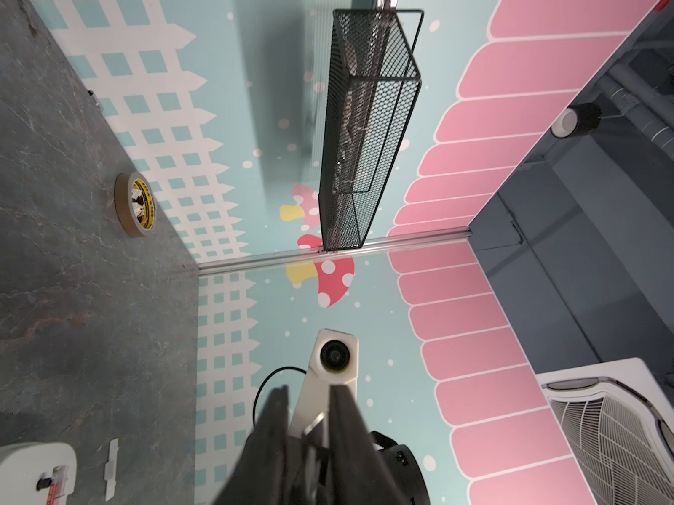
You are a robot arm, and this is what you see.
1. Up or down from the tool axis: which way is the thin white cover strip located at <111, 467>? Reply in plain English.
Shift down.
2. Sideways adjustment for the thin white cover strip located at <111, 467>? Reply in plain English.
23.1 centimeters left, approximately.
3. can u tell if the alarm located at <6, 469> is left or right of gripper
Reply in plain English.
From what I can see, left.
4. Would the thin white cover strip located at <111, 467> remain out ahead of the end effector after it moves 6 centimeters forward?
yes
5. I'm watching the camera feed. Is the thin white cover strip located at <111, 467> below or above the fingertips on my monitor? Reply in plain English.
In the 2D image, the thin white cover strip located at <111, 467> is below the fingertips.
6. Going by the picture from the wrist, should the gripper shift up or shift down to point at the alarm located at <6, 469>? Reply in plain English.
Down, as the camera sees it.
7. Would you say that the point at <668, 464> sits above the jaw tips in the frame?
No.
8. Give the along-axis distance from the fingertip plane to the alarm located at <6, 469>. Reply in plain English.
About 4.1 centimeters along the axis.
